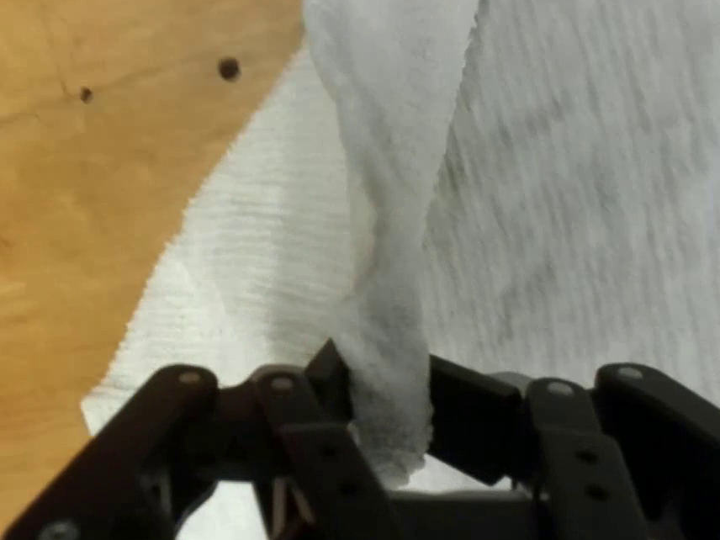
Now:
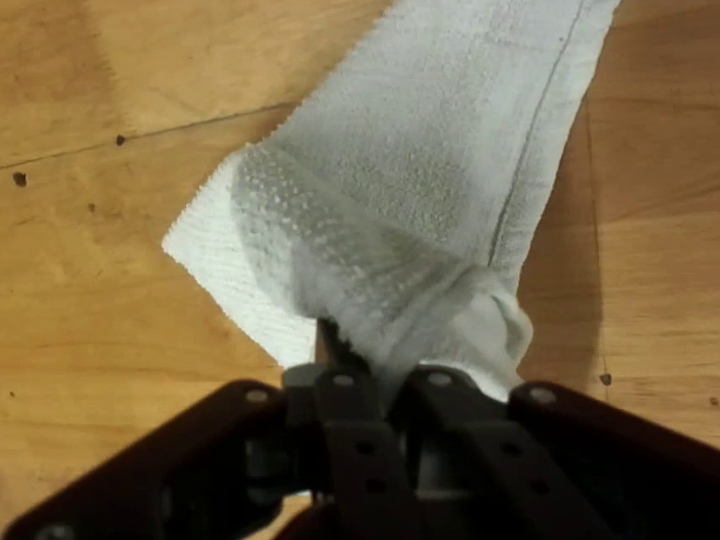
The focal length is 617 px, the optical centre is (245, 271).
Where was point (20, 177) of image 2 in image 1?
[230, 64]
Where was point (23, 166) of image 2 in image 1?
[236, 48]
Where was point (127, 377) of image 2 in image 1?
hidden
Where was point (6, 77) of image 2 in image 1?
out of view
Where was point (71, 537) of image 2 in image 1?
on the gripper
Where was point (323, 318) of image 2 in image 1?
moved
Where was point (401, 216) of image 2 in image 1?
out of view
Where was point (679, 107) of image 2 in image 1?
out of view
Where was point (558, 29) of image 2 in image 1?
out of view
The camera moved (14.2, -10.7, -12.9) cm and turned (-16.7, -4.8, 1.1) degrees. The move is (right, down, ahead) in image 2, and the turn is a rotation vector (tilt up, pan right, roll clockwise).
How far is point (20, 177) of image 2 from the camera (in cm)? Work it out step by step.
Same point in image 1: (230, 64)
Lens distortion: small
With the camera's turn undone = (230, 64) rotated by (16.7, 4.8, -1.1) degrees = (277, -166)
Disparity in y = -166 - 177 = -343 px
Pixels from centre = -166 - 271 = -437 px
Depth = (focal length * move down - pixels from centre * move ahead) / disparity = (617 * (-10.7) - (-437) * (-12.9)) / (-343) = (-6601.9 - 5637.3) / (-343) = -12239.2 / (-343) = 35.7 cm
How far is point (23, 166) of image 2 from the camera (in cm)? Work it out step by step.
Same point in image 1: (236, 48)
Lens distortion: small
With the camera's turn undone = (236, 48) rotated by (16.7, 4.8, -1.1) degrees = (284, -188)
Disparity in y = -188 - 166 = -354 px
Pixels from centre = -188 - 271 = -459 px
Depth = (focal length * move down - pixels from centre * move ahead) / disparity = (617 * (-10.7) - (-459) * (-12.9)) / (-354) = (-6601.9 - 5921.1) / (-354) = -12523 / (-354) = 35.4 cm
